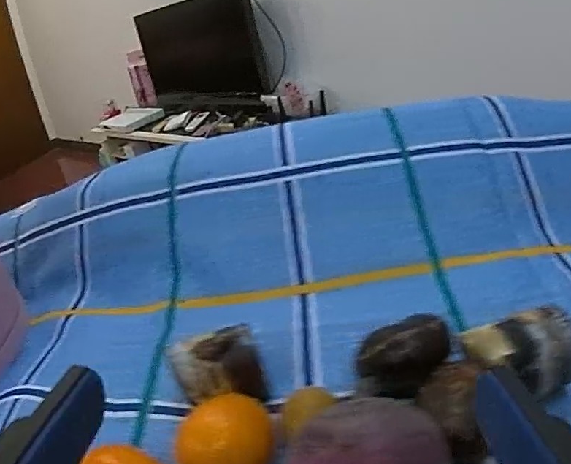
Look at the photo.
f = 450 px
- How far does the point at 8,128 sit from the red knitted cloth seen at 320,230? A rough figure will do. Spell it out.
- can't see any red knitted cloth
- How far away does the point at 172,91 sit from the point where this was shot? A rough figure will do. Spell it out.
- two hundred six centimetres
